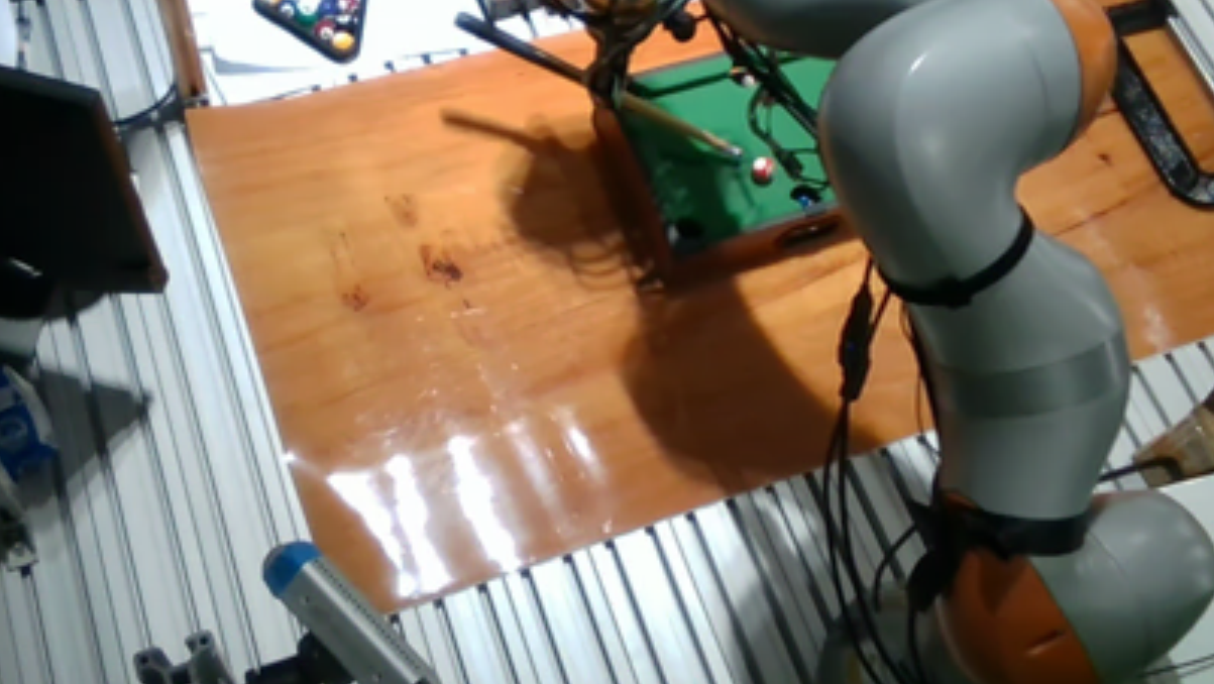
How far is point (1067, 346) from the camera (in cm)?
91.5
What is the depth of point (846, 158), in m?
0.891
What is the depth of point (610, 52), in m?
1.363
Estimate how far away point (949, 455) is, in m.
0.983
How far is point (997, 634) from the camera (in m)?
0.952
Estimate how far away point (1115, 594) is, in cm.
95.1
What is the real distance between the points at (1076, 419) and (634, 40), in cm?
60.5
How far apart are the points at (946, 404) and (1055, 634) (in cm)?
17.2
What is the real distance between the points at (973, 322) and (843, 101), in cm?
17.4
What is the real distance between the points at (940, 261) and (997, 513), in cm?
18.7
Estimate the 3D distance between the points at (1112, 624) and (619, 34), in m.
0.699
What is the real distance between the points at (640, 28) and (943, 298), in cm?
52.3
